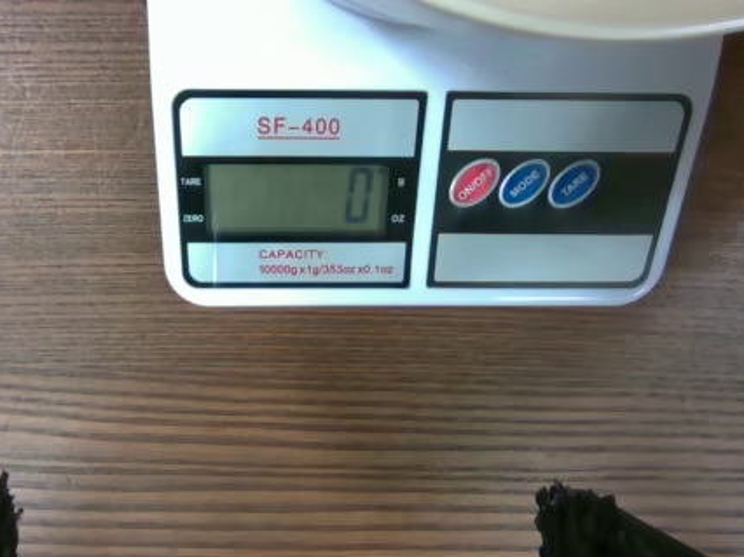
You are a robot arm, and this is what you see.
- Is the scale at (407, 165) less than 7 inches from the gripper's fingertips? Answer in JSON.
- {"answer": true}
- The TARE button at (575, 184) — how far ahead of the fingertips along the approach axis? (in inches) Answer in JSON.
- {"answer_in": 3.6}
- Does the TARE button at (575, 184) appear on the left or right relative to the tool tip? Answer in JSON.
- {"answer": "right"}
